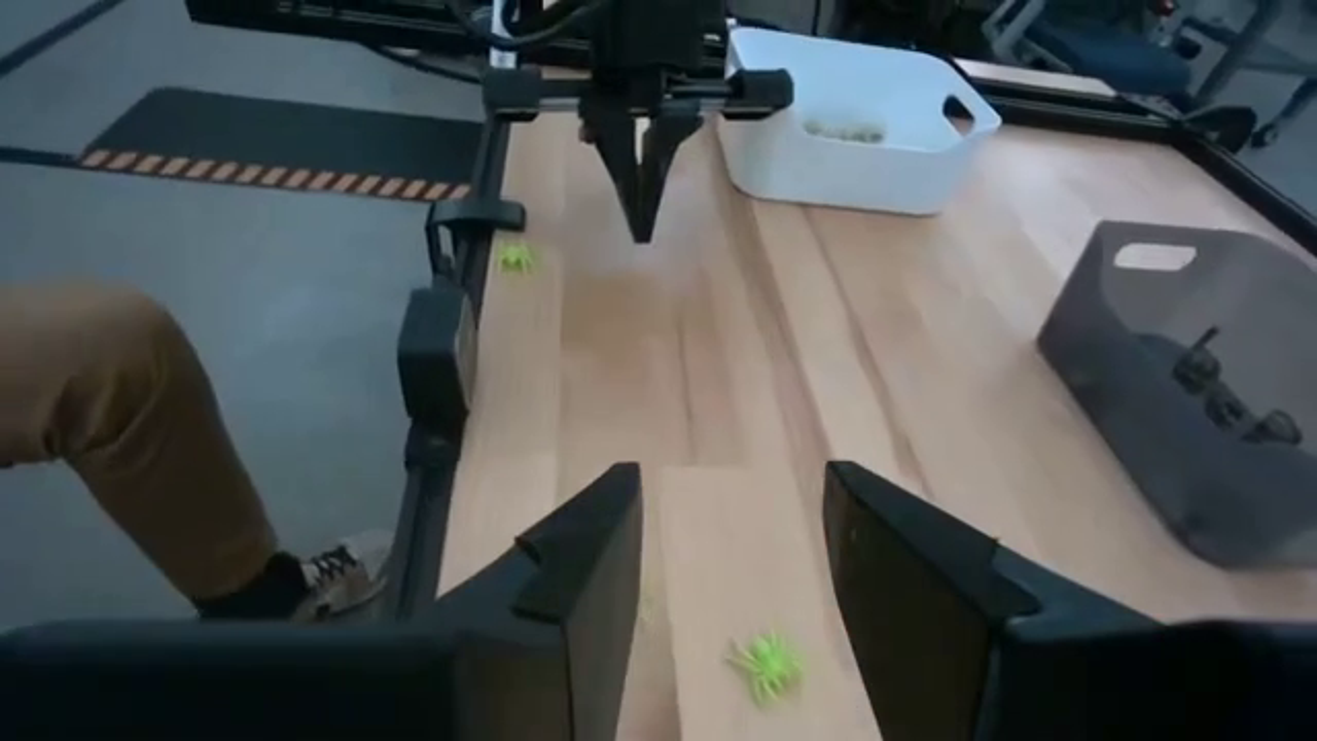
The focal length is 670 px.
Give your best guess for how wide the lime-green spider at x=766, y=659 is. 0.022 m
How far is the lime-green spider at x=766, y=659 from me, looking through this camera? 0.279 m
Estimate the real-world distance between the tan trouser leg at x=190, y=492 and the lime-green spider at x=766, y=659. 0.672 m
